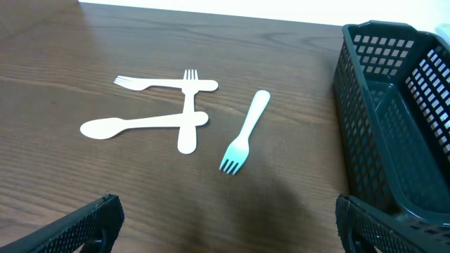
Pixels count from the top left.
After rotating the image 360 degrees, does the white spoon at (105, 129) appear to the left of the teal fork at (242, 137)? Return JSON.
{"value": "yes"}
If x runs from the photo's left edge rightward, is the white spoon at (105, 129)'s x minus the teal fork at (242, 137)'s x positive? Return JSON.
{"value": "no"}
